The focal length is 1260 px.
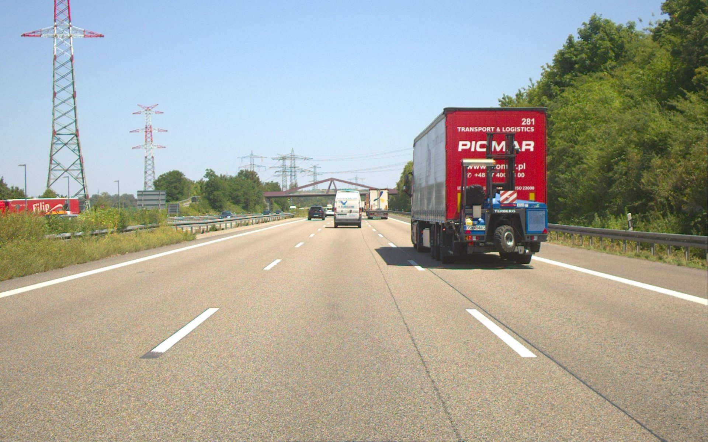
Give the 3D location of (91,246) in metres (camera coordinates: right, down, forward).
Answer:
(-6.91, 0.80, 33.54)

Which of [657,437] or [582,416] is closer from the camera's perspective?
[657,437]

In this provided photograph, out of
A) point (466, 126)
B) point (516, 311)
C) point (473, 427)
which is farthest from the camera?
point (466, 126)

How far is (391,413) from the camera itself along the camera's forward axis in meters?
9.27

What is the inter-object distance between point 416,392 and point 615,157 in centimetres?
5004

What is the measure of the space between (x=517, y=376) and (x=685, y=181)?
37.7 m

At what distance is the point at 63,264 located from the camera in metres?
29.8

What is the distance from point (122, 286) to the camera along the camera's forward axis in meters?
23.8

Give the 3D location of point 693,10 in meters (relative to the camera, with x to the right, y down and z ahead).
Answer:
(15.77, -9.47, 58.27)

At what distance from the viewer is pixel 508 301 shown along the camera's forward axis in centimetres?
2043

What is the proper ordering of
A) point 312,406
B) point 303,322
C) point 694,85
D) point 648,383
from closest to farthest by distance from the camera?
point 312,406 → point 648,383 → point 303,322 → point 694,85

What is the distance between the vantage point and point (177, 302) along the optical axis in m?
19.8

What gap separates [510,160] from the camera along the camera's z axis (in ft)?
97.1

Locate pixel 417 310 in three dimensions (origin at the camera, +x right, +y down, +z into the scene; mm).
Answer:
(958, 1361, 18390)

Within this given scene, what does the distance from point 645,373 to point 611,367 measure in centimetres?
50

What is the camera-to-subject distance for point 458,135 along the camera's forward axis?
30720mm

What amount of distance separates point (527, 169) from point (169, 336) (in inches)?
690

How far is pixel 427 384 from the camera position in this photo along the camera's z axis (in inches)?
426

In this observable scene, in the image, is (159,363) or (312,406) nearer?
(312,406)

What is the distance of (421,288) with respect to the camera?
23421 millimetres

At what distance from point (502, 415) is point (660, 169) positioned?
4345cm

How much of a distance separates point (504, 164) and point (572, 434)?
2148cm
